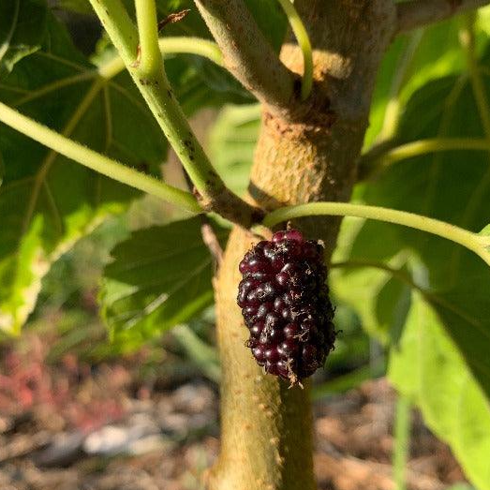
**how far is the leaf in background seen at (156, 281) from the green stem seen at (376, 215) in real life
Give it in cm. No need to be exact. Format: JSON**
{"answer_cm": 8}

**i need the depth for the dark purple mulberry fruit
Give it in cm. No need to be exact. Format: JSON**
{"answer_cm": 18}

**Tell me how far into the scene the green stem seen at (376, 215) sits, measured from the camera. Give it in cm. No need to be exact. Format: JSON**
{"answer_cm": 18}

